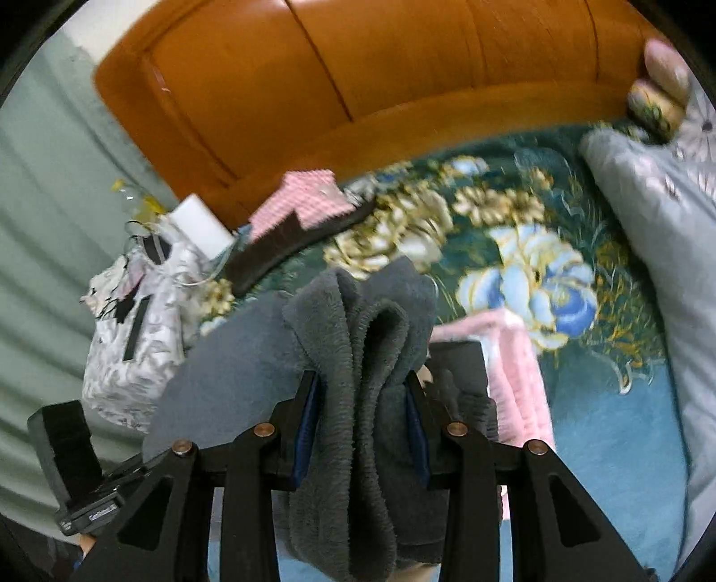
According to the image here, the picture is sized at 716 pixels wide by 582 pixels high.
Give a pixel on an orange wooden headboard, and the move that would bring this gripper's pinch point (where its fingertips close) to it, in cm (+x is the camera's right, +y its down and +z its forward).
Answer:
(358, 67), offset (0.2, -46.7, 23.5)

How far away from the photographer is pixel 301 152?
49.6 cm

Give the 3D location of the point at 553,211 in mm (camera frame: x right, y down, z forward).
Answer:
(345, -162, 372)

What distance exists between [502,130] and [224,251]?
71.4 centimetres

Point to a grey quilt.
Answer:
[649,233]

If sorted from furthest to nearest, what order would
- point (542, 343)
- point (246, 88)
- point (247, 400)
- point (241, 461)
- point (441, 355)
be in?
point (246, 88), point (542, 343), point (441, 355), point (247, 400), point (241, 461)

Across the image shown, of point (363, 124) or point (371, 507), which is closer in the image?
point (371, 507)

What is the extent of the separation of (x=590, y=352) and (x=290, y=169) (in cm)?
62.2

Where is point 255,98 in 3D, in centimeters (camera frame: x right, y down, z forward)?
(-18.9, -38.1, 37.9)

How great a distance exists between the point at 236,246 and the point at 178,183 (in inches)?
8.34

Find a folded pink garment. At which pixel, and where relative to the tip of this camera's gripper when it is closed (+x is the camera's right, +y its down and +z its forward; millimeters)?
[515,358], offset (152, 16, 102)

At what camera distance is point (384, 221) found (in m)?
0.499

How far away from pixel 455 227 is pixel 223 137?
18.89 inches

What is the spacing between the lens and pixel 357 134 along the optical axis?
1.582ft

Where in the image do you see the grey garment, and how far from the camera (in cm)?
(358, 358), 10.2 cm

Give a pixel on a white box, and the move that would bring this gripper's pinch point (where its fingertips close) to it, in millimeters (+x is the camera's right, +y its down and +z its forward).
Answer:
(197, 224), offset (-356, -214, 391)

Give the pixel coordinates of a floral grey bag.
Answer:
(134, 323)

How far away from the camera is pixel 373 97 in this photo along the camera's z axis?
418mm

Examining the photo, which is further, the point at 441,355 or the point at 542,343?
the point at 542,343

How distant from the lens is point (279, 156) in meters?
0.494

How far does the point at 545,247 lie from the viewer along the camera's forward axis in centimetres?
35.1

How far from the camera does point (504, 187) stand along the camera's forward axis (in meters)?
0.442

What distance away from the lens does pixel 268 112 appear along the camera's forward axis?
41.0cm
